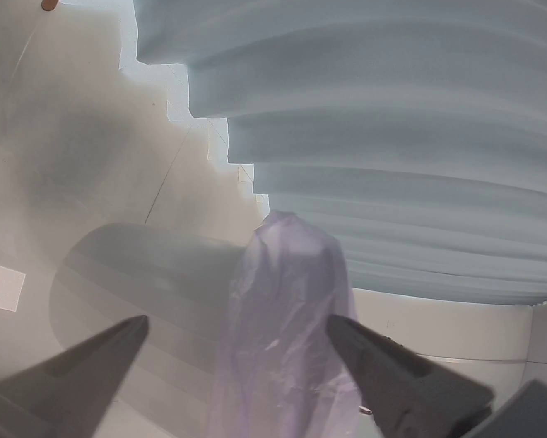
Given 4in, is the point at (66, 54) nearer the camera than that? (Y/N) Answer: N
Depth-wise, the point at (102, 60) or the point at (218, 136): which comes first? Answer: the point at (102, 60)
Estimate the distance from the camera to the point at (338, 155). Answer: approximately 19.7in
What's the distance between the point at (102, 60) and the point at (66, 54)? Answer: approximately 2.8in
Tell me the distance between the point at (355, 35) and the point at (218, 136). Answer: approximately 18.0in
